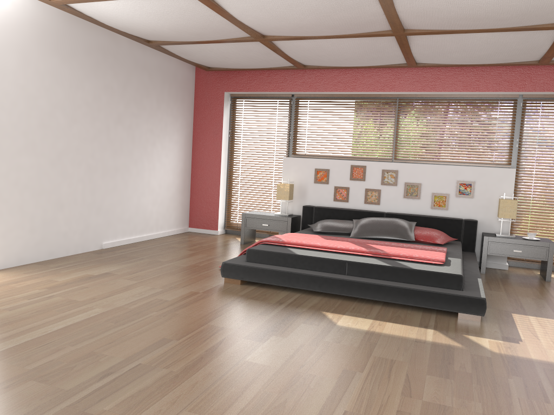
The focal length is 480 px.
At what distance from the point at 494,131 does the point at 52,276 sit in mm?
5184

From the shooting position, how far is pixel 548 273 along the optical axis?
5.16 meters

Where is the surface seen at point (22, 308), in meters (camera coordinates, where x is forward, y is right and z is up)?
(3.27, -1.73, -0.69)

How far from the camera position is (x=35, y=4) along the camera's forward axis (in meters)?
4.43

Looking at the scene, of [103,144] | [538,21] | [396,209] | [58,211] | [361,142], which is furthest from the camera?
[361,142]

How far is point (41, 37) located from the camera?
4519 mm

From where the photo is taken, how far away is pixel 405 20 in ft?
13.4

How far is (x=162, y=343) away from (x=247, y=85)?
479cm

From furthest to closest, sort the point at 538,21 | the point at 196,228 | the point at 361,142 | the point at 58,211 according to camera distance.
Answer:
the point at 196,228
the point at 361,142
the point at 58,211
the point at 538,21

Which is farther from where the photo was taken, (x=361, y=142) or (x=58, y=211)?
(x=361, y=142)

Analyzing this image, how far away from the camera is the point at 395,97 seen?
20.8 feet

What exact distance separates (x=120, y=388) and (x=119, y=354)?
41cm

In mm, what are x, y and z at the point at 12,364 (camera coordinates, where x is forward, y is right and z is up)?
(2407, -1326, -789)

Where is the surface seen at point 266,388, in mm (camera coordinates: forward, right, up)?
(2303, -51, -871)

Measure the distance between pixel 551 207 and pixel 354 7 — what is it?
3667 millimetres

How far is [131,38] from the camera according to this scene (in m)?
5.22

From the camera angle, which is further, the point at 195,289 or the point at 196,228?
the point at 196,228

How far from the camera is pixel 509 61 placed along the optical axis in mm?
5272

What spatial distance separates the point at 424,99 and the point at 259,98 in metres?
2.33

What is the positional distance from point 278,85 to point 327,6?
295cm

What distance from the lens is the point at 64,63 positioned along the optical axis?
4799 millimetres

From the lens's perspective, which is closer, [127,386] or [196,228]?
[127,386]

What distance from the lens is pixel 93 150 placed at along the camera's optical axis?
5.28 m
